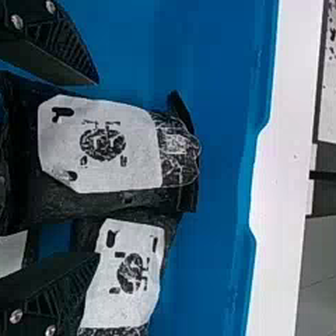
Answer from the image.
**Question:** Find the distance between pixel <52, 221> and the camera. Roughly is fine. Answer in a sentence.
**Answer:** Relative to the camera, pixel <52, 221> sits at a depth of 178 mm.

**Question:** Let me know the depth of pixel <88, 311>. Roughly is fine. Answer in a sentence.
**Answer:** The estimated depth of pixel <88, 311> from the camera is 188 mm.

**Question:** Say the depth of pixel <277, 53>. Roughly is fine. Answer in a sentence.
**Answer:** Pixel <277, 53> sits 329 mm from the camera.

